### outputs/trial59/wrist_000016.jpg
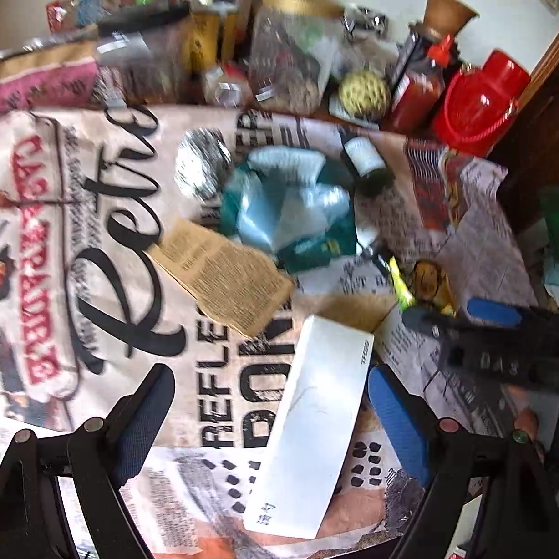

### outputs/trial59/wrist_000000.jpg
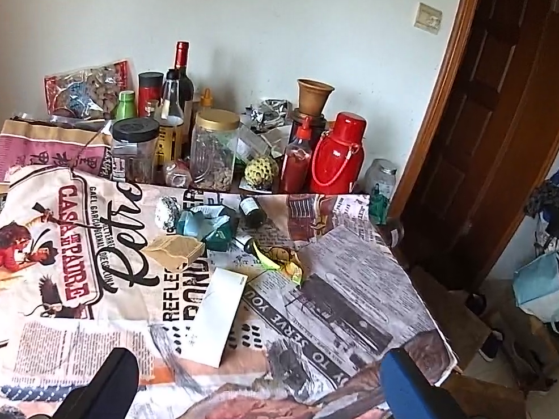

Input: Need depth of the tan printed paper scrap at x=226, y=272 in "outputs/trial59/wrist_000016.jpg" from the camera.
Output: 15.9 centimetres from the camera.
